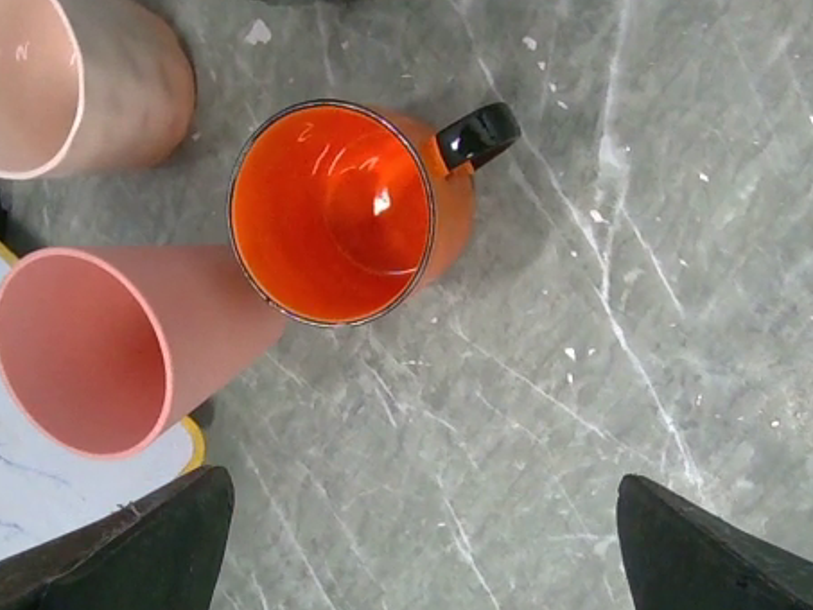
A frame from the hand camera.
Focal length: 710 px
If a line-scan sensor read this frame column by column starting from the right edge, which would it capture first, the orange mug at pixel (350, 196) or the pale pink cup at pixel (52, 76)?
the orange mug
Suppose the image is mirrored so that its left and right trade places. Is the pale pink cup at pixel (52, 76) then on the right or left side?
right
